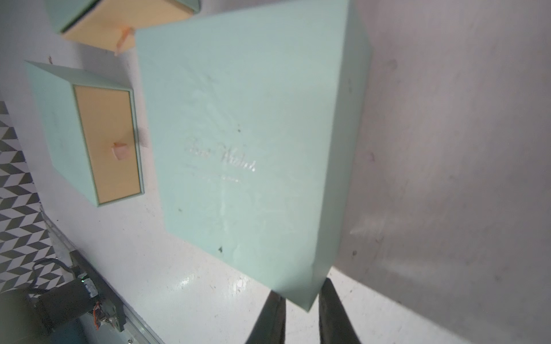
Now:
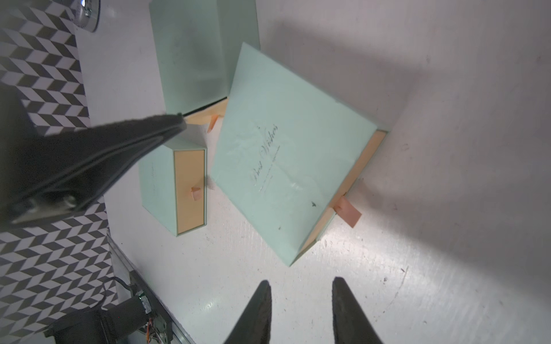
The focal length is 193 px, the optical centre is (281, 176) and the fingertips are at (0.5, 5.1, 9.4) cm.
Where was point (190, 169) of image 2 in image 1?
[109, 116]
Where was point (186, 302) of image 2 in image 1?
[134, 284]
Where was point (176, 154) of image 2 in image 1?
[77, 91]
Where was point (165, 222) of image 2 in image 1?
[81, 187]
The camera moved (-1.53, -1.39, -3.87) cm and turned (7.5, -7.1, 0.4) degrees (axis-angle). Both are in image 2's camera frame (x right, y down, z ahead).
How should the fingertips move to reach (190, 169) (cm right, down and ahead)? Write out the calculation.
Match in image 1: (109, 116)
Lens distortion: small
Corrected for the turn = (109, 116) rotated by (-7.5, 7.1, -0.4) degrees = (152, 148)
Disparity in x = 152 - 190 = -38 px
Pixels from centre = 152 - 281 = -129 px
Depth = (focal length * move right - pixels from centre * move ahead) / disparity = (193 * (-1.53) - (-129) * (-3.87)) / (-38) = (-295.29 - 499.23) / (-38) = -794.52 / (-38) = 20.9 cm
Right of the camera = (x - centre x) * depth / focal length = (190 - 281) * 20.9 / 193 = -9.9 cm
Down from the camera = (y - centre y) * depth / focal length = (169 - 176) * 20.9 / 193 = -0.8 cm
Offset = (right, down, depth) - fingertips = (-9.9, -0.8, 20.9) - (0.5, 5.1, 9.4) = (-10.4, -5.9, 11.5) cm
Between the fingers? no
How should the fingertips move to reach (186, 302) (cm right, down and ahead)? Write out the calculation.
Match in image 1: (134, 284)
Lens distortion: small
Corrected for the turn = (134, 284) rotated by (-7.5, 7.1, -0.4) degrees = (159, 310)
Disparity in x = 159 - 186 = -27 px
Pixels from centre = 159 - 281 = -122 px
Depth = (focal length * move right - pixels from centre * move ahead) / disparity = (193 * (-1.53) - (-122) * (-3.87)) / (-27) = (-295.29 - 472.14) / (-27) = -767.43 / (-27) = 28.4 cm
Right of the camera ~ -14.0 cm
Down from the camera ~ 17.4 cm
Offset = (right, down, depth) - fingertips = (-14.0, 17.4, 28.4) - (0.5, 5.1, 9.4) = (-14.5, 12.3, 19.0) cm
Between the fingers? no
